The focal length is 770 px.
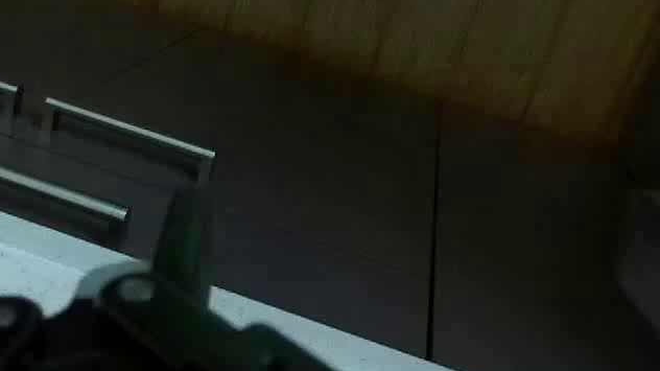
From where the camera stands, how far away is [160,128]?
82.1 centimetres

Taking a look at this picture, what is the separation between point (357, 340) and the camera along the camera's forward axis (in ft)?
1.736

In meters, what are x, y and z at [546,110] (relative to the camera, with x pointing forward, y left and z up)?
(1.309, -0.360, 0.127)

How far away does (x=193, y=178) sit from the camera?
72.4 cm

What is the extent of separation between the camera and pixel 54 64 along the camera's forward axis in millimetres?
922

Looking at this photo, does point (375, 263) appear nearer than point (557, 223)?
Yes

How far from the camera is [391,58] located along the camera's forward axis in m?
1.315

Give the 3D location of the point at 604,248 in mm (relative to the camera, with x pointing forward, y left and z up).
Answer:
(848, -290, -66)

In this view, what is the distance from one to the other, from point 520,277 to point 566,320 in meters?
0.068

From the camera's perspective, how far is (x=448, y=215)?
0.819m

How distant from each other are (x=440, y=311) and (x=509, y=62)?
76.9 cm

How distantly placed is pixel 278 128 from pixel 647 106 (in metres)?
0.603

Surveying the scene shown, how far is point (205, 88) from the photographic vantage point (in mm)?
1004

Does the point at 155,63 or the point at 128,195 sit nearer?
the point at 128,195

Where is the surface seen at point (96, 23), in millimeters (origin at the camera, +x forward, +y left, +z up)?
(1151, 361, 251)

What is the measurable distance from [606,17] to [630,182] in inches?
11.56

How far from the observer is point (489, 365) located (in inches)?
22.33

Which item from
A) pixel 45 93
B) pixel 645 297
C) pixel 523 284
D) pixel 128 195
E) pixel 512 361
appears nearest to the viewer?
pixel 645 297

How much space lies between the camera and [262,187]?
74.8 cm

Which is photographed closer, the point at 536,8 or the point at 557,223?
the point at 557,223

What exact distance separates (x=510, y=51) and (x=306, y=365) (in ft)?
4.116

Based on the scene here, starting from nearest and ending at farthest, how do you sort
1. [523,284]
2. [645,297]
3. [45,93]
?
[645,297] → [523,284] → [45,93]

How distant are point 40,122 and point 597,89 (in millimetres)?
916
